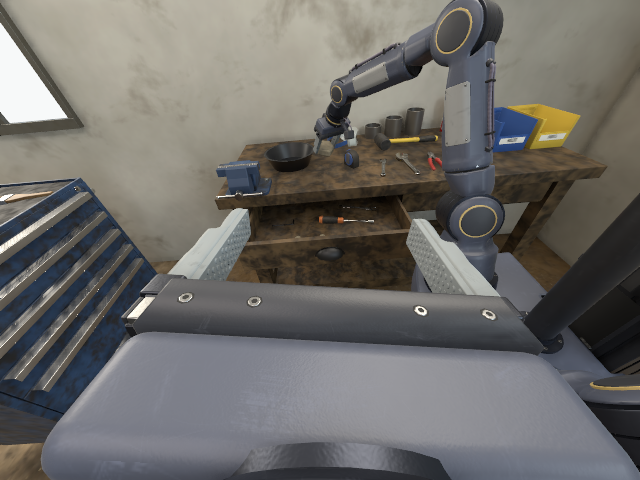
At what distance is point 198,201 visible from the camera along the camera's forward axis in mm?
1609

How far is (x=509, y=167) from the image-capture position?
92.5 centimetres

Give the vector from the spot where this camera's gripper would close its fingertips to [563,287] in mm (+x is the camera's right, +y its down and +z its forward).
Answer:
(399, 89, 227)

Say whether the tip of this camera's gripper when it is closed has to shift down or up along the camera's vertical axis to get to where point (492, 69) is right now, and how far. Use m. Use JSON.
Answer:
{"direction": "up", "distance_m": 0.280}

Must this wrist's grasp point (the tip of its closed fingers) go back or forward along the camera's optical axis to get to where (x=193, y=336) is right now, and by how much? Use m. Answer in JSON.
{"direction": "back", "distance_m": 0.104}

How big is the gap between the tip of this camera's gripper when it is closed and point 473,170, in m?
0.440

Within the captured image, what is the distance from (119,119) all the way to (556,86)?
234.8 cm

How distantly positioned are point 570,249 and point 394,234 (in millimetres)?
1714

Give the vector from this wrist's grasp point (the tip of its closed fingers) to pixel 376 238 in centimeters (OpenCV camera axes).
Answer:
(17.9, 0.5, 60.6)

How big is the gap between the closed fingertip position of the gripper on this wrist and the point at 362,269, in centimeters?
128.9

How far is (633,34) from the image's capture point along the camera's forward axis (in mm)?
1116

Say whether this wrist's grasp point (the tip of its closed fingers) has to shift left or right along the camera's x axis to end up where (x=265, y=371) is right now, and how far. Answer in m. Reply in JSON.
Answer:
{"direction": "left", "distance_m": 0.019}

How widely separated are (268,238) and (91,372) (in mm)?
866

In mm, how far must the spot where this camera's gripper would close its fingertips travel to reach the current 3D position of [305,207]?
957

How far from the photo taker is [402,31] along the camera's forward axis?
1.076 meters

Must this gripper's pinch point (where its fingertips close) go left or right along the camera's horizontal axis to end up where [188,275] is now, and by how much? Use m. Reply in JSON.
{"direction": "left", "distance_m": 0.061}

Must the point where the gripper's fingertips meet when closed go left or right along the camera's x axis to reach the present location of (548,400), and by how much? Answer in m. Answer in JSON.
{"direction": "right", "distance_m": 0.042}

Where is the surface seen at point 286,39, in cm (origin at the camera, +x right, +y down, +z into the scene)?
(-15.4, -92.4, 107.8)

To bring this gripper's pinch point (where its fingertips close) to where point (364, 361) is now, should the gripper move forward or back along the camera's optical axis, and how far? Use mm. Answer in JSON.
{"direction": "back", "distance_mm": 108}

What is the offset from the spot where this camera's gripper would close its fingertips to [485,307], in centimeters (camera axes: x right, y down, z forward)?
(4.5, 3.1, -9.0)
